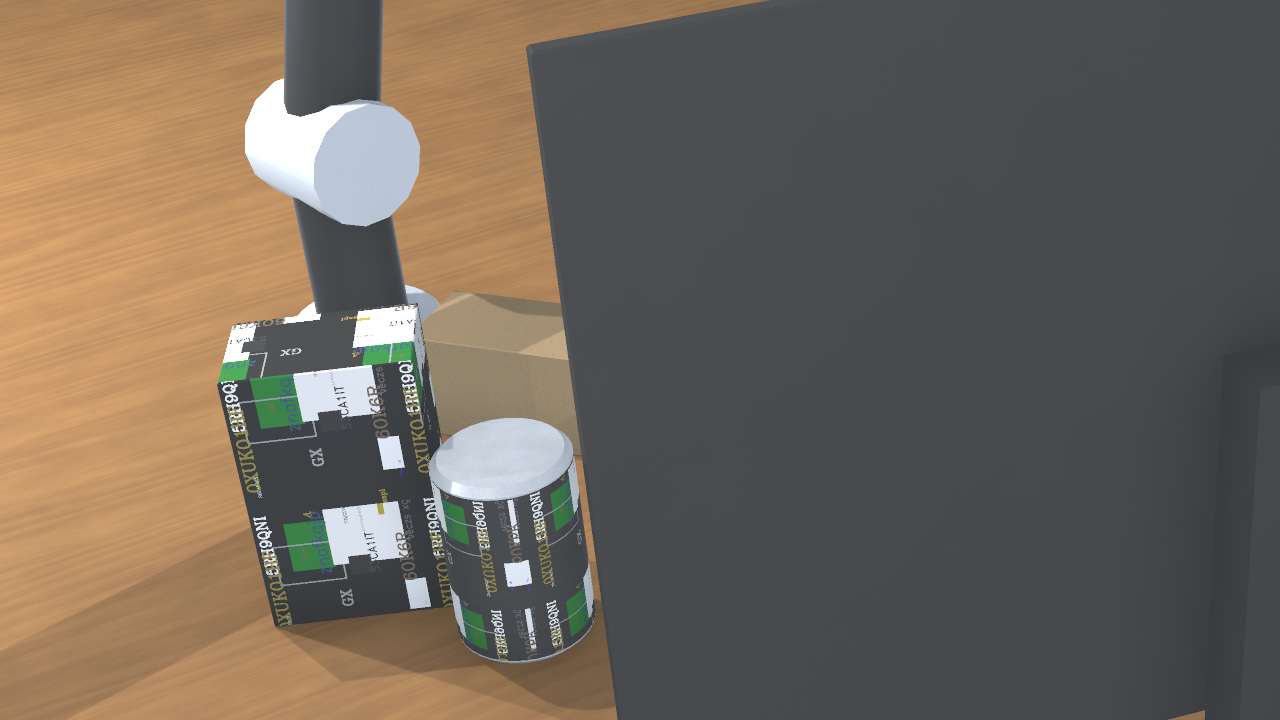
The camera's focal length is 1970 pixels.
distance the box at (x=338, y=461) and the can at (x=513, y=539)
~110 mm

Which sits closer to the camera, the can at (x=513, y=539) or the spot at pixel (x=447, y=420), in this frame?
Should be the can at (x=513, y=539).

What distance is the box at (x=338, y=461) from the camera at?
That's 1025 mm.

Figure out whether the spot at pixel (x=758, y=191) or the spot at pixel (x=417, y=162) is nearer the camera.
The spot at pixel (x=758, y=191) is the nearer one.

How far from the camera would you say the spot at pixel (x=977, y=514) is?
I'd say 691 mm.

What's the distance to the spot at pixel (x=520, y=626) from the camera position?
It's about 1009 mm away.

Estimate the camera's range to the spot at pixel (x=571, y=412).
Maybe 1182 mm.

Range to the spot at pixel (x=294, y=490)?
The spot at pixel (x=294, y=490) sits about 1032 mm away.

